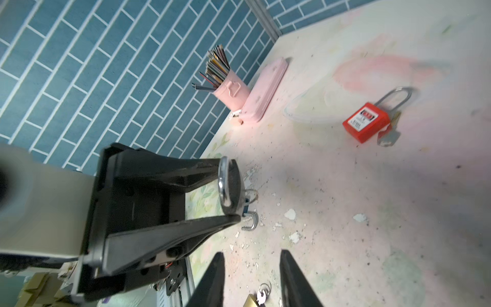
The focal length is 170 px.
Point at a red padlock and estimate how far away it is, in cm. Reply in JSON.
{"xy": [370, 118], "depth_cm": 24.5}
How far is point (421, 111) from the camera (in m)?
0.224
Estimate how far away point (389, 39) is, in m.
0.309
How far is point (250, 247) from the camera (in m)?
0.315
